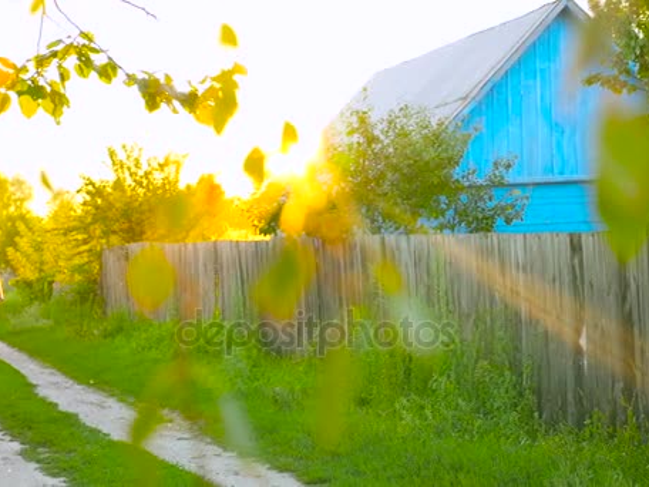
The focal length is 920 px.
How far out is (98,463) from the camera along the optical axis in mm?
7086

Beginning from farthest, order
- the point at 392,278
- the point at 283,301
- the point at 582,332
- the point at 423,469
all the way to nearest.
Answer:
the point at 582,332, the point at 423,469, the point at 392,278, the point at 283,301

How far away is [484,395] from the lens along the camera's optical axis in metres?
7.71

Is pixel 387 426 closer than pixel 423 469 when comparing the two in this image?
No

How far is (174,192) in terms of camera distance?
1.07m

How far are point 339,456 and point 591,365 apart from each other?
7.04ft

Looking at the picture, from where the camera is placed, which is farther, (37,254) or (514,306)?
(37,254)

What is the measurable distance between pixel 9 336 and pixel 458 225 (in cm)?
1008

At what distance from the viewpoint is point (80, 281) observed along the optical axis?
1941 cm

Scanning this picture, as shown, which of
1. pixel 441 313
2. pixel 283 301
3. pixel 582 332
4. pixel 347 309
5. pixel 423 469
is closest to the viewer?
pixel 283 301

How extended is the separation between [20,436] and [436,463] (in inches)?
162

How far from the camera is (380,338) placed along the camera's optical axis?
9248 mm

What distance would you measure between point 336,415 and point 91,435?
7.52 m

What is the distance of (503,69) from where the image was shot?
16.6 meters

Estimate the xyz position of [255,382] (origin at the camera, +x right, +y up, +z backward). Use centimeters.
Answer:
(-76, -153, -1016)

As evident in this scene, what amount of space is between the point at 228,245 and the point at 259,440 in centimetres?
588

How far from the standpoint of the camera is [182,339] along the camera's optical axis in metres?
1.35

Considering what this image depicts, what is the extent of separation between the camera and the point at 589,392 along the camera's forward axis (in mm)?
7313

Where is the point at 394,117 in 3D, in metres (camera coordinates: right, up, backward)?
(0.99, 1.76, -12.93)

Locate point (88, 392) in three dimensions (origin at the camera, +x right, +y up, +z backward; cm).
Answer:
(-281, -178, -1100)

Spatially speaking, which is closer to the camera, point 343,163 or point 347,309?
point 343,163

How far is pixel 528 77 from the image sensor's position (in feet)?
55.2

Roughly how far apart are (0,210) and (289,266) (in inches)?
16.4
